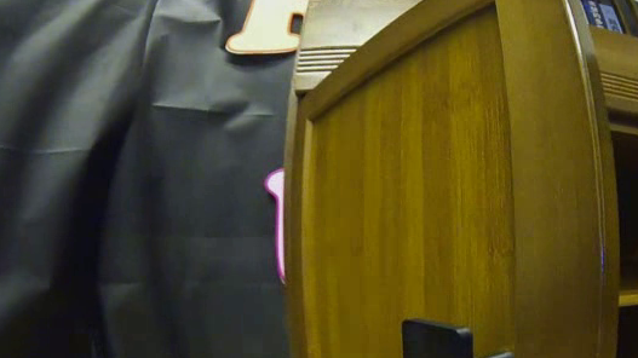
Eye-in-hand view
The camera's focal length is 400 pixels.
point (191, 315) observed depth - 69.2 cm
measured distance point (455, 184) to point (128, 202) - 63.3 cm
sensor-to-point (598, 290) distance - 8.5 cm
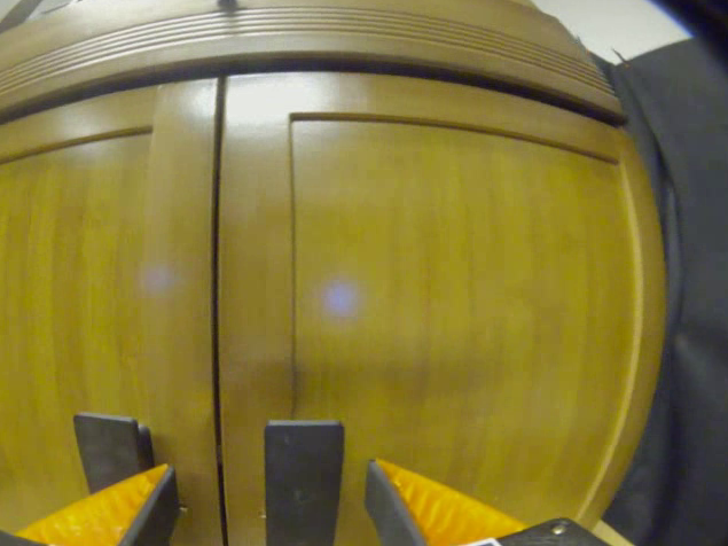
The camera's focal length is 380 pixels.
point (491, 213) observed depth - 17.4 cm
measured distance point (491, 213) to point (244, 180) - 11.8 cm
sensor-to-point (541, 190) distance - 18.1 cm
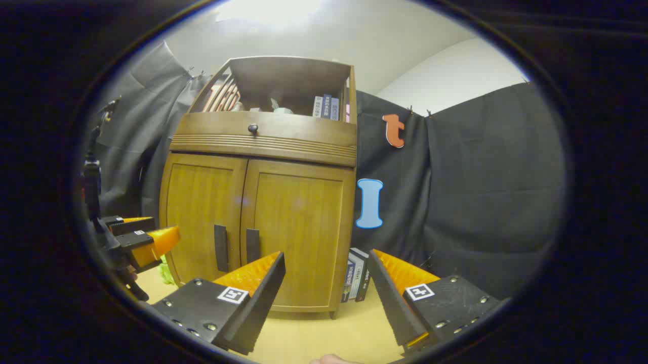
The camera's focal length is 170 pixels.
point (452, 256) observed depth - 64.3 cm
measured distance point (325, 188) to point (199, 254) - 40.4 cm
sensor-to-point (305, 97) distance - 73.0 cm
